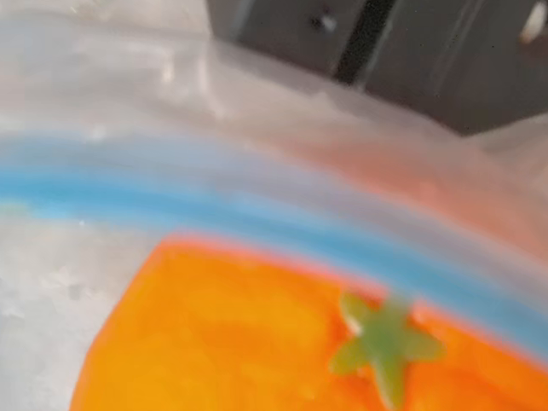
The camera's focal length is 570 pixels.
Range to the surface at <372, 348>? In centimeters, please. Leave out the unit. 6.6
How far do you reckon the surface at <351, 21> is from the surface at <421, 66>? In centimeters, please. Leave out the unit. 1.3
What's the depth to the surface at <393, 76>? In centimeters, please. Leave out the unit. 7.6
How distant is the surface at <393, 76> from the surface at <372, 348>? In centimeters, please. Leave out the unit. 3.3
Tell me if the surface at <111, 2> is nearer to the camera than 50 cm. Yes.
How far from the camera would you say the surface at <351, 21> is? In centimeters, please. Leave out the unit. 7.0
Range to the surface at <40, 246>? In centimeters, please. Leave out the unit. 19.1
